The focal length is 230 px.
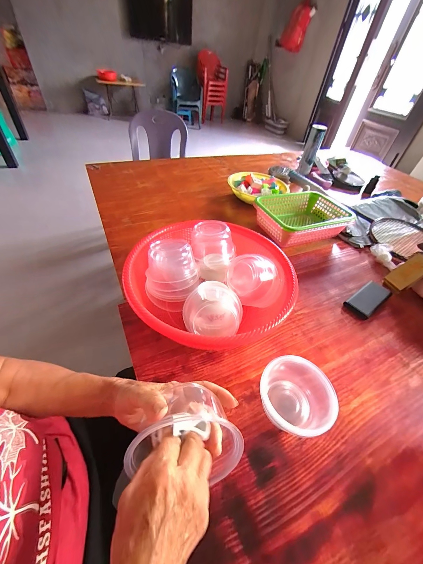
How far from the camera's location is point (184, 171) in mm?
1156

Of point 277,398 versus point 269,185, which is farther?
point 269,185

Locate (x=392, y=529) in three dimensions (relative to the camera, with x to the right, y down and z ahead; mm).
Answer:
(247, 338, 310)

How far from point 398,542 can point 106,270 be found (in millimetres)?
1395

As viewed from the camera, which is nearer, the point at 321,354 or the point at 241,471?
the point at 241,471

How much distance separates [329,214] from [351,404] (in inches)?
26.84

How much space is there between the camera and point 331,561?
0.286 meters

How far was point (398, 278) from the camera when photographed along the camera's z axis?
2.082 ft

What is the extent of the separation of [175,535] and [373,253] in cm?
86.5

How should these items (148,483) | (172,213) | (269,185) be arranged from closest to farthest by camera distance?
1. (148,483)
2. (172,213)
3. (269,185)

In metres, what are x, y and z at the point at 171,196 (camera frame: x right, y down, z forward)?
(-0.165, -0.355, 0.946)

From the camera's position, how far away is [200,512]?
204mm

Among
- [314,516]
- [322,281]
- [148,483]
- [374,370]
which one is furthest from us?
[322,281]

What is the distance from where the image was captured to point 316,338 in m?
0.513

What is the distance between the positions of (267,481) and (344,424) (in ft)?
0.551

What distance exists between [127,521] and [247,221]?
833mm

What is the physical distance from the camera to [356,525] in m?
0.311

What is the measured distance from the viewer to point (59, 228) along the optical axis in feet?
5.261

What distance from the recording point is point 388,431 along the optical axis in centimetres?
39.2

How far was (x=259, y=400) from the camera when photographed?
0.410m

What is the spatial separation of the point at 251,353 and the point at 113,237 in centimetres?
53.9

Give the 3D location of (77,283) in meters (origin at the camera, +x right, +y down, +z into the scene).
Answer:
(-0.726, 0.010, 1.234)

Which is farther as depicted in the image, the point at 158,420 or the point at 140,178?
the point at 140,178
